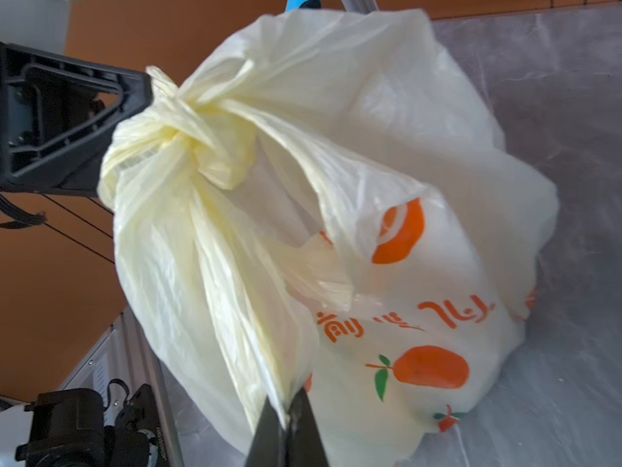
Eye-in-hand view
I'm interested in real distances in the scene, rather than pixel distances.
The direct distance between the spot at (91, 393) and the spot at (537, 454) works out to 41.8 centimeters.
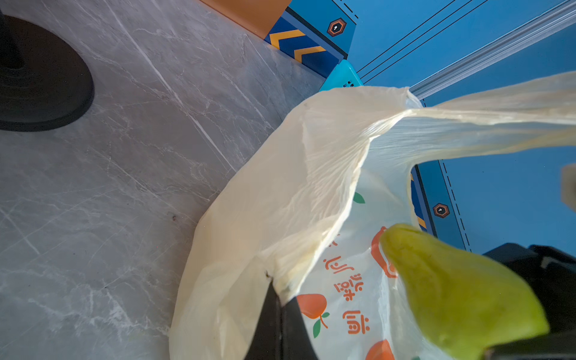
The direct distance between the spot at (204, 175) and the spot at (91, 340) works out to 20.1 centimeters.
